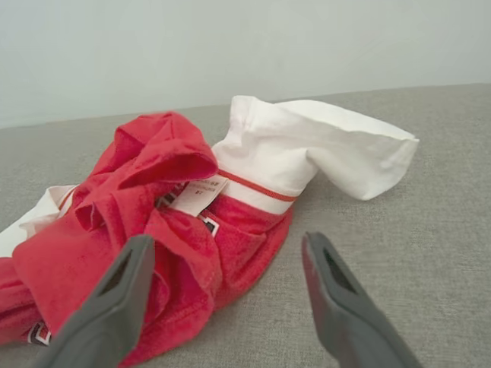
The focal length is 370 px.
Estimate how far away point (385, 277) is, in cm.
20.8
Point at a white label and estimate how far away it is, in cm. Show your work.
Location: (194, 200)
Edges: (183, 211), (215, 175)
Size in pixels = √((215 - 183)² + (211 - 175)²) = 48 px
Physical size ≈ 2.9 cm
Depth = focal length × physical size / size in pixels = 370 × 2.9 / 48 = 22.4 cm
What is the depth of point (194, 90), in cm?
63.3
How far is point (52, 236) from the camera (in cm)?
20.2
